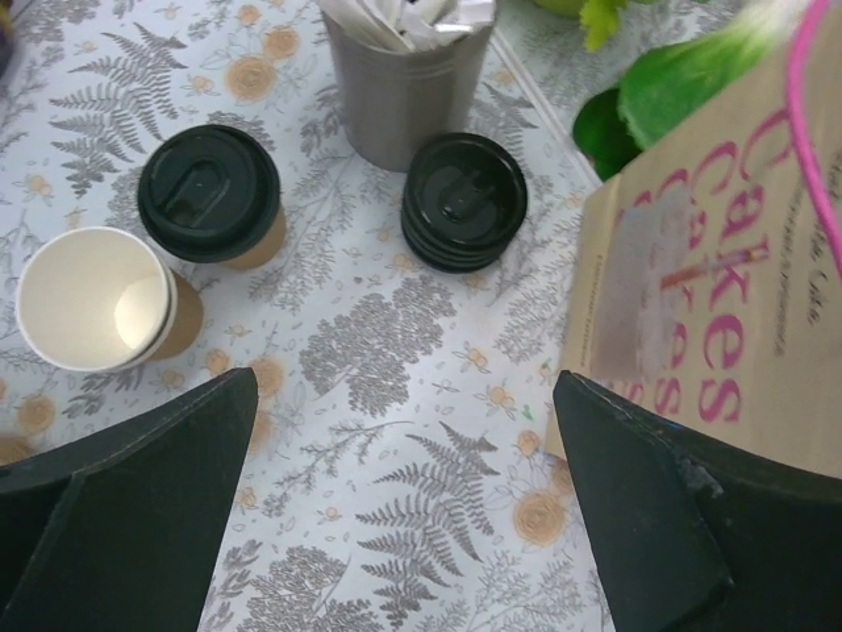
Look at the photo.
### Suppose the image is a map with north at the top. Is the coffee cup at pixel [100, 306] north of the takeout coffee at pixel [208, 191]?
No

### In a horizontally flipped, selfie-style version of this photo, is the paper bag at pixel [750, 375] on the left or right?
Left

### Suppose the picture is drawn on a screen starting at its bottom row. Which shows up first, the takeout coffee or the coffee cup?
The coffee cup

